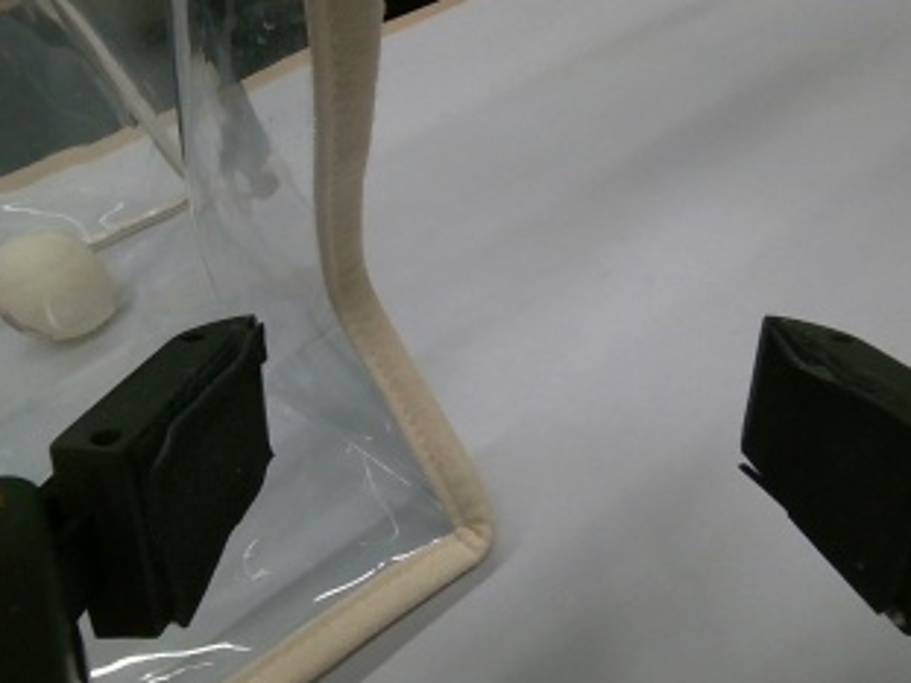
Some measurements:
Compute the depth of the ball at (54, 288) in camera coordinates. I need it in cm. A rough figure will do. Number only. 24
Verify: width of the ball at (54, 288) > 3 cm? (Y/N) Y
